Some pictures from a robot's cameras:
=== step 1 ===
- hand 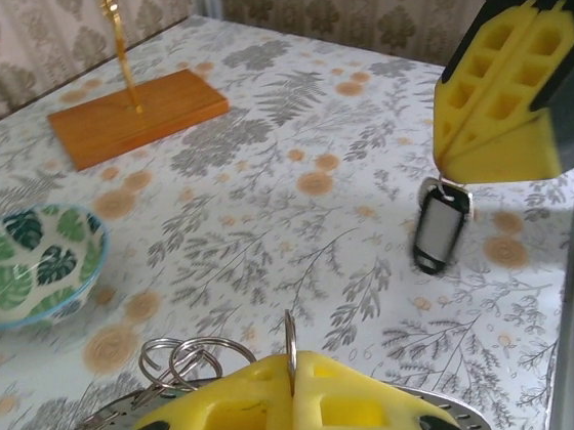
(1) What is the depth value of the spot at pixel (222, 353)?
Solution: 309 millimetres
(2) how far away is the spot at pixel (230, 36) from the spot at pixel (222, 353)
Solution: 613 millimetres
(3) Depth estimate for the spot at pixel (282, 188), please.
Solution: 443 millimetres
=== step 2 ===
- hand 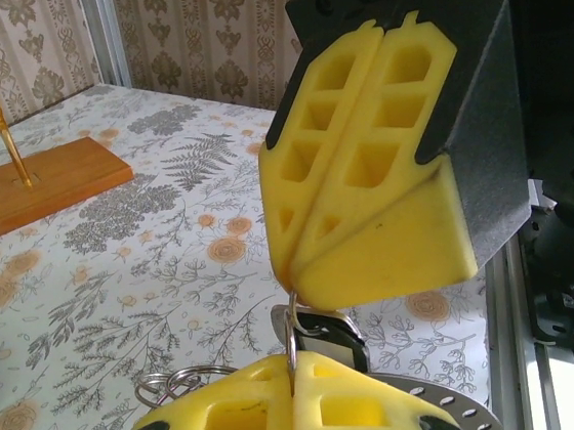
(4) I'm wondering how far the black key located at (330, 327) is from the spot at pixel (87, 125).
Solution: 655 millimetres
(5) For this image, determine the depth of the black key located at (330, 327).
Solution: 99 millimetres
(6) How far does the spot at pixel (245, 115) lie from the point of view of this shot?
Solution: 674 millimetres
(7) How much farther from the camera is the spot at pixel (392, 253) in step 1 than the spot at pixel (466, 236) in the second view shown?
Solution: 296 millimetres
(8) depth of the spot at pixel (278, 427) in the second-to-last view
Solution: 61 millimetres
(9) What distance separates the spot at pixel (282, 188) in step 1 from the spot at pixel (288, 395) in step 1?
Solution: 377 millimetres
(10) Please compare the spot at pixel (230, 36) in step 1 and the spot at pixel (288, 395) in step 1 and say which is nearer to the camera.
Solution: The spot at pixel (288, 395) in step 1
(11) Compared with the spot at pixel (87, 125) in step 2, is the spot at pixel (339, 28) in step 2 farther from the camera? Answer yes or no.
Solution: No
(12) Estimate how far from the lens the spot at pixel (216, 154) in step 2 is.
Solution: 568 millimetres
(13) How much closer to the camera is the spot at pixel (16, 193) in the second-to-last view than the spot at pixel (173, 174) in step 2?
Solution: 80 millimetres
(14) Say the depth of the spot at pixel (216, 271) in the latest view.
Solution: 390 millimetres
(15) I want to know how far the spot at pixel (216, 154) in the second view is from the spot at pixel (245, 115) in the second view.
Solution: 136 millimetres
